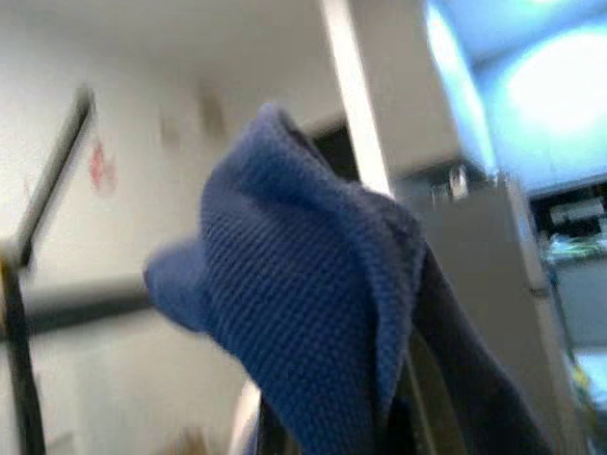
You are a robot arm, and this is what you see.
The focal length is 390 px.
Operator: distance from camera to the knitted blue fabric located at x=303, y=314, in cm? Leave out the unit.
Robot: 5.9
Operator: From the camera, how far is the surface at x=283, y=386, in cm? Leave out the unit.
Robot: 6.3
Operator: Between the surface at x=313, y=367 and the surface at x=509, y=391, which is further from where the shot was taken?
Robot: surface at x=509, y=391
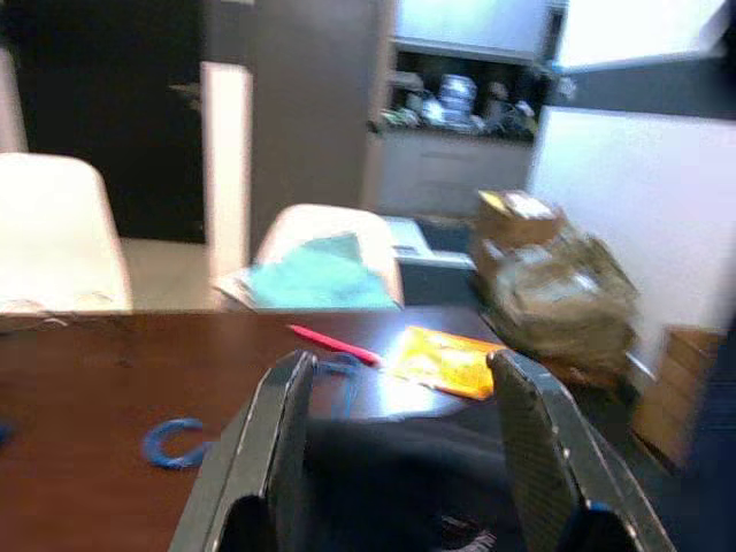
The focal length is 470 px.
Operator: distance from camera to the surface at x=426, y=393, in cm? Leave out the unit.
Robot: 49.2
Operator: From the camera, how far is the orange packet located at x=449, y=362, in cm? Leave out the unit.
Robot: 54.5
Operator: Between the surface at x=184, y=438 and the surface at x=288, y=367, which is further from where the shot was taken?
Robot: surface at x=184, y=438
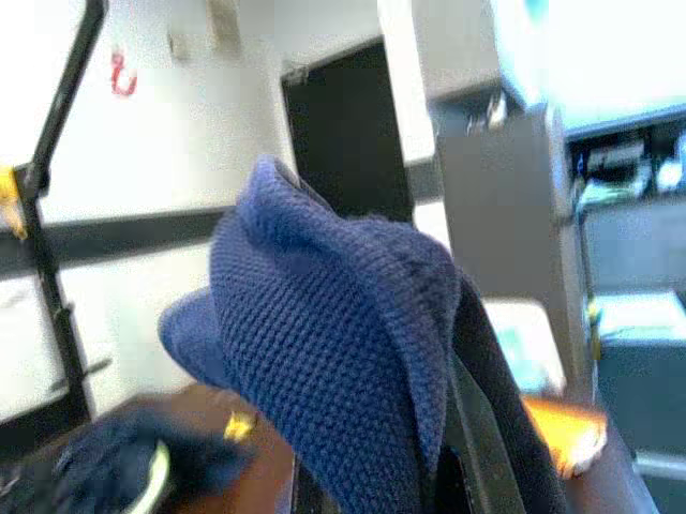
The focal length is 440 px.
Operator: distance from camera to the surface at x=500, y=363, in cm? Leave out the unit.
Robot: 10.7
Operator: From the camera, how far is the surface at x=406, y=307, in cm? Leave out the unit.
Robot: 6.2
Operator: Between the surface at x=569, y=472 and the surface at x=428, y=319, which is further from where the shot was taken?
Robot: surface at x=569, y=472
